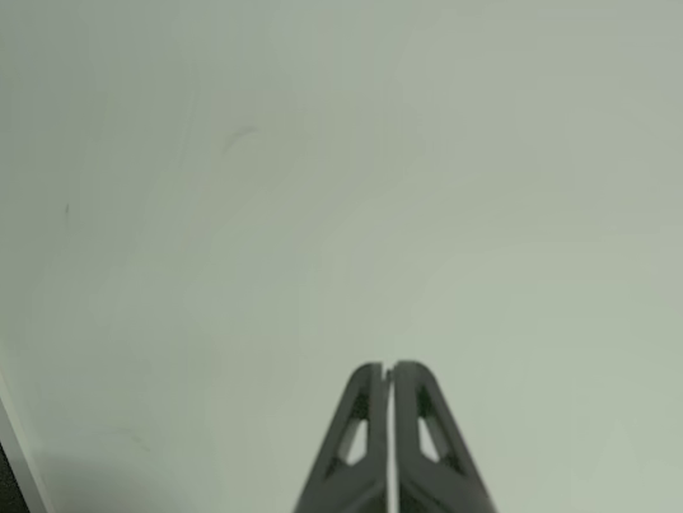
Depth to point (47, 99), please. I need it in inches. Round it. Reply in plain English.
From where the picture was taken, point (47, 99) is about 22 inches away.

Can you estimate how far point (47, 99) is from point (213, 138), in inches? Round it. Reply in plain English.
The straight-line distance between point (213, 138) and point (47, 99) is 6 inches.

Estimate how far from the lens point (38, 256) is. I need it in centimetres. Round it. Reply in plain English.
Measured from the camera, point (38, 256) is 62 centimetres away.

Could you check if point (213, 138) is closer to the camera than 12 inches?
No

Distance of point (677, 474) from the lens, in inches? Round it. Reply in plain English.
In camera coordinates, point (677, 474) has a depth of 27 inches.

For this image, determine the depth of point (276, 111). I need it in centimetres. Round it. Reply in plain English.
In camera coordinates, point (276, 111) has a depth of 55 centimetres.

